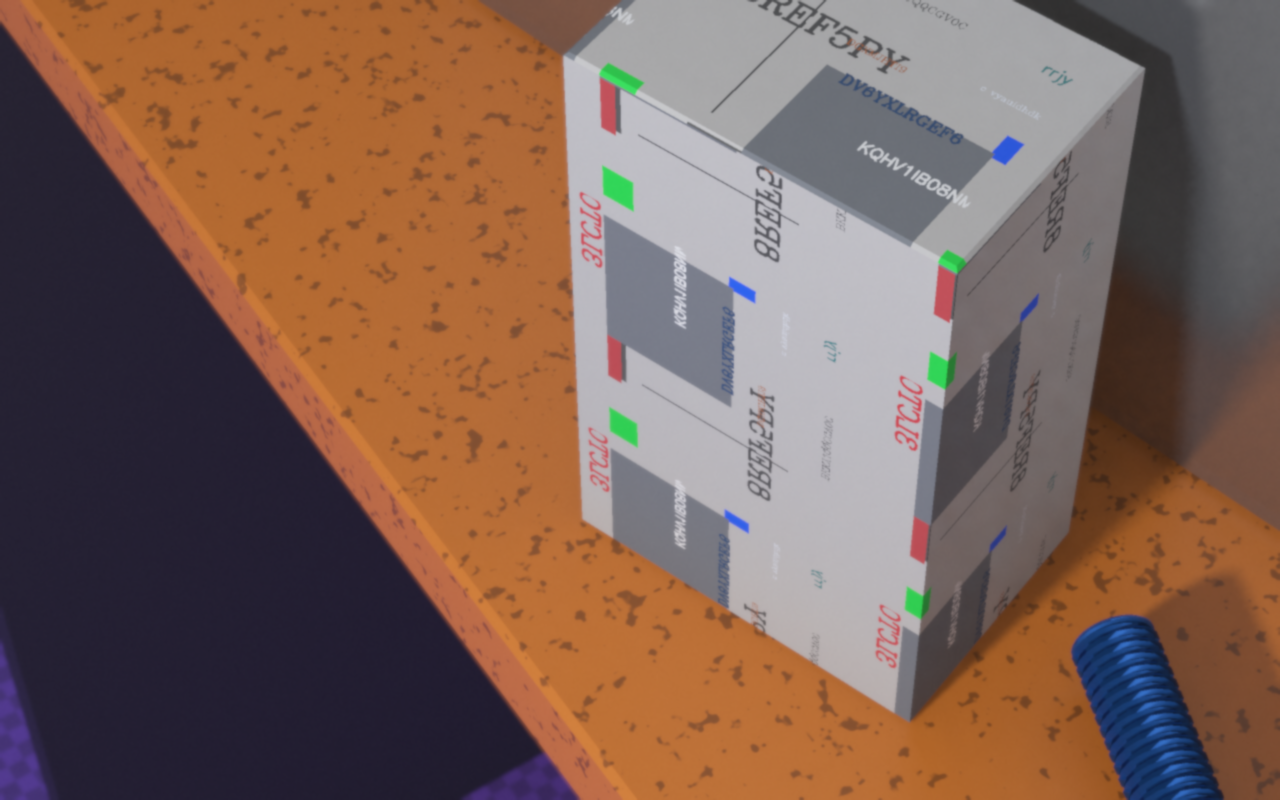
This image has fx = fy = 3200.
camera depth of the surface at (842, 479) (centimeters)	66.4
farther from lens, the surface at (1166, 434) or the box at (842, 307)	surface at (1166, 434)
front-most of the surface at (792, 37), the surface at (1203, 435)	surface at (792, 37)
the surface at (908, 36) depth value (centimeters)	62.7
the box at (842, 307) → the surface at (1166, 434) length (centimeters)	15.4
